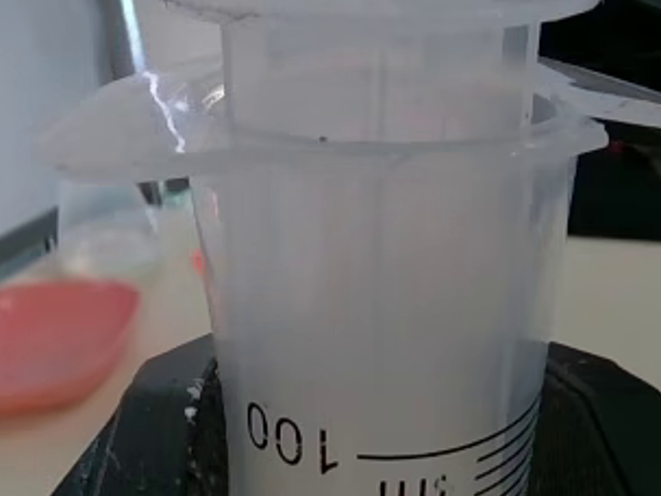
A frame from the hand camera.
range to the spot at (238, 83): 3.0 in
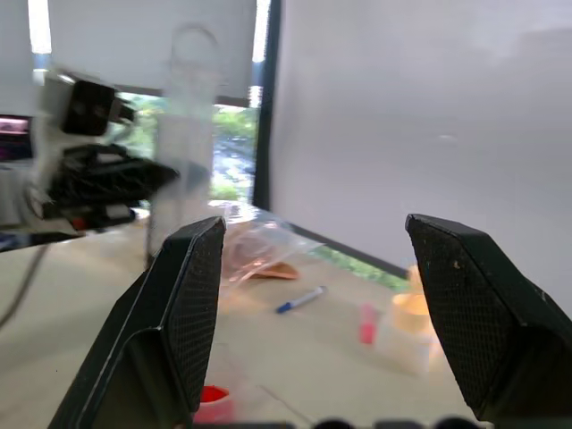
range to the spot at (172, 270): 2.7 in
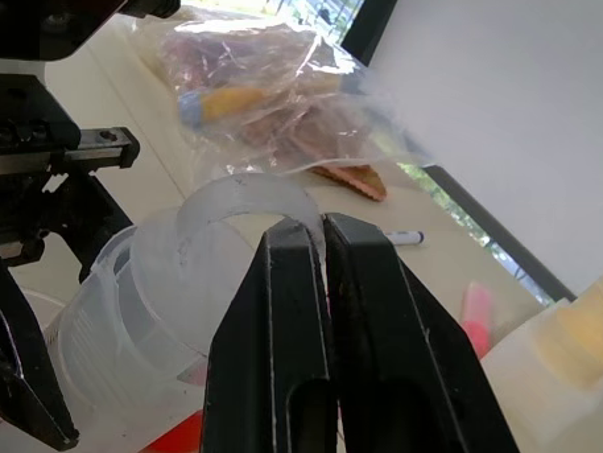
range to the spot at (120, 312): 4.5 in
